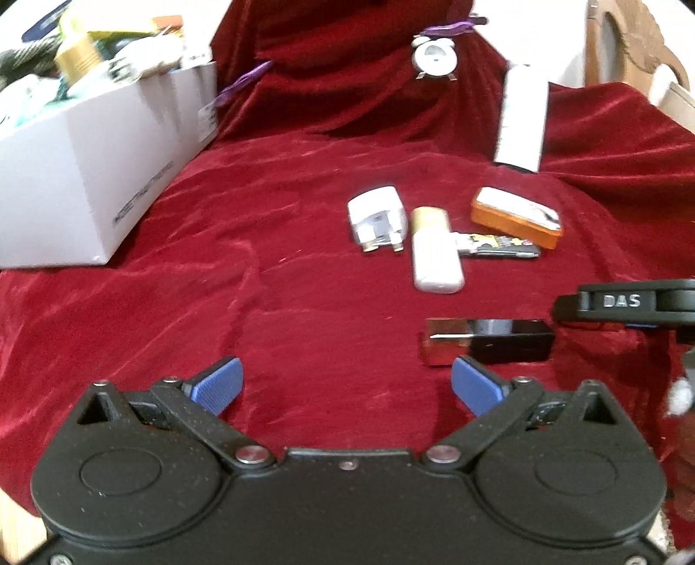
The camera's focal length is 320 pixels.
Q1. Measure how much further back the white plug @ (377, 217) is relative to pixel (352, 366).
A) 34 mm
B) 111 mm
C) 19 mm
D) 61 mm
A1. D

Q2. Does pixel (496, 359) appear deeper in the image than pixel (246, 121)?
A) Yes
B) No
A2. B

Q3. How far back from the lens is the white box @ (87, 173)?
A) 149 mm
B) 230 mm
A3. A

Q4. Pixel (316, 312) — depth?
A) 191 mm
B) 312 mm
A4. A

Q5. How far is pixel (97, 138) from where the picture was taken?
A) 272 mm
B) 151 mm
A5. B

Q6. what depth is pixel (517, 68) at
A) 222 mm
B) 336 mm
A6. B

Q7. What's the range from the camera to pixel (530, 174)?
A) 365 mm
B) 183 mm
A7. A

